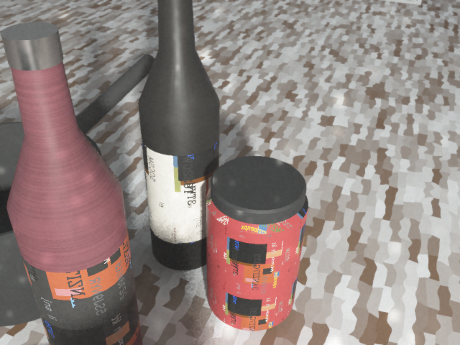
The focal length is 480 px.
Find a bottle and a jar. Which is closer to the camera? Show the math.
Bottle: pixel (67, 205), depth ~ 30.0 cm
Jar: pixel (254, 241), depth ~ 39.1 cm
Comparison: 30.0 < 39.1
Closer to the camera: bottle
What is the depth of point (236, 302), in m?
0.439
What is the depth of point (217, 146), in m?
0.466
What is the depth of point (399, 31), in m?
1.194
